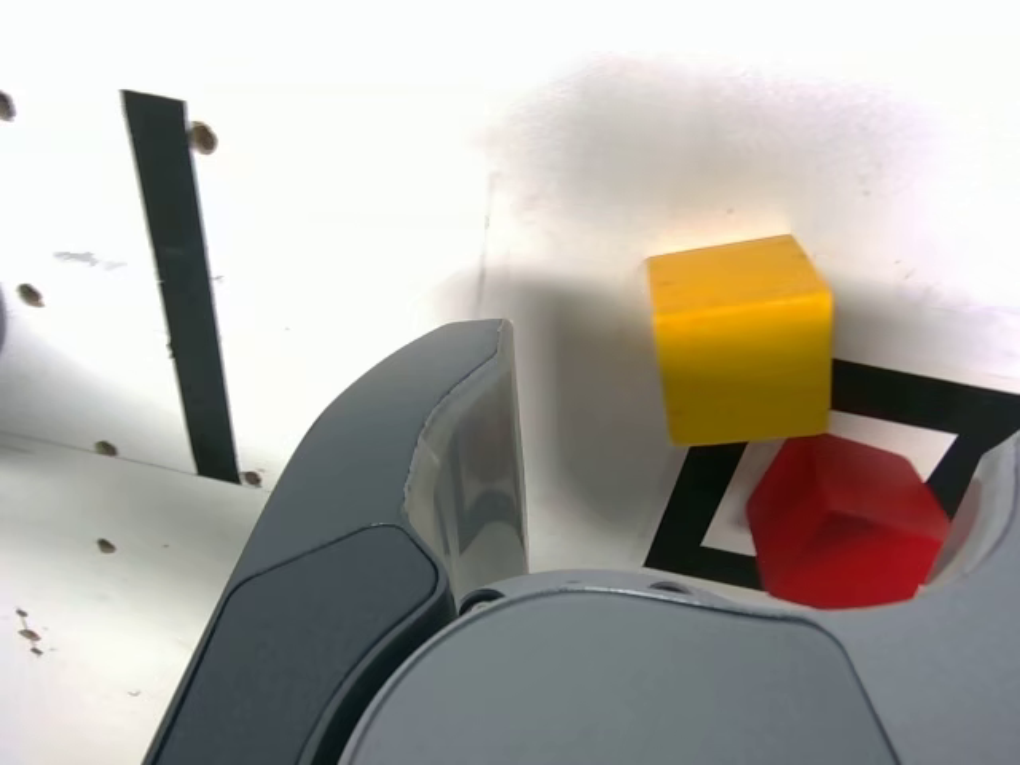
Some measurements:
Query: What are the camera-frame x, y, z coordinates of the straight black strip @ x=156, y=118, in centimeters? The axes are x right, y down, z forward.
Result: [-10.3, -7.8, 18.2]
